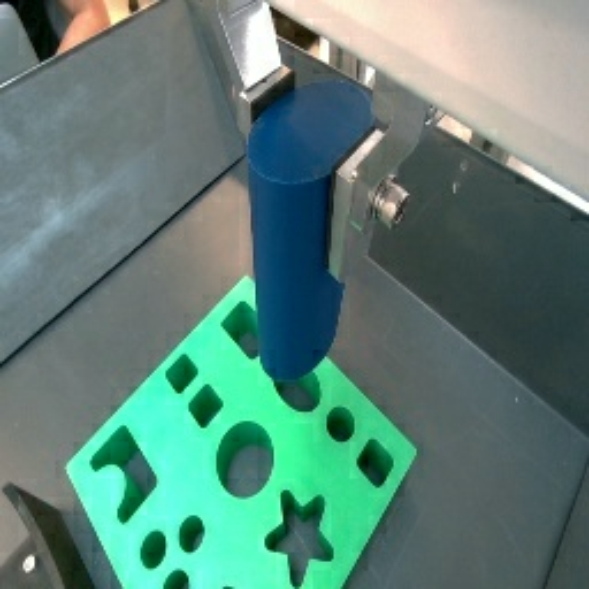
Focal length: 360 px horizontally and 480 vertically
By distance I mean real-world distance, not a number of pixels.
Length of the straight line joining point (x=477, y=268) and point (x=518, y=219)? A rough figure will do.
6 centimeters.
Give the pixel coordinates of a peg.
(x=300, y=242)
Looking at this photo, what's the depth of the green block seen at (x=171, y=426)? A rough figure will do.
34 centimeters.
